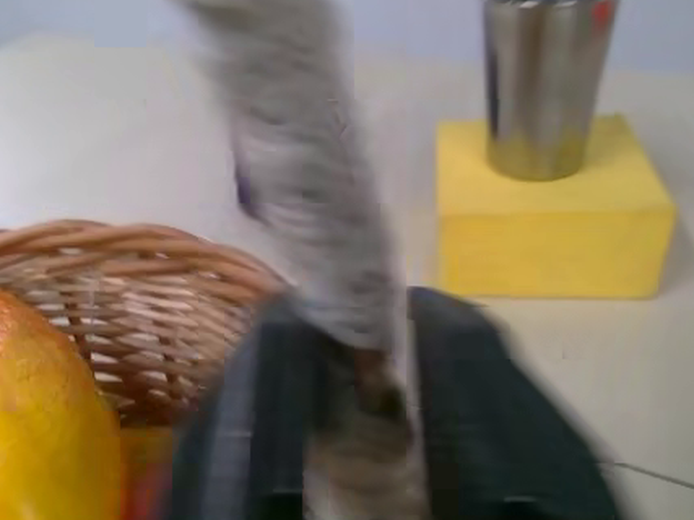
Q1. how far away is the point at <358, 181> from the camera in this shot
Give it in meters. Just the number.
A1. 0.071

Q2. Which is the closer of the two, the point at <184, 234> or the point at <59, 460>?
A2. point at <59, 460>

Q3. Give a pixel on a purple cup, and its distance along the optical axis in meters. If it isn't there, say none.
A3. none

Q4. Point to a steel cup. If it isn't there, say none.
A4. <543, 65>

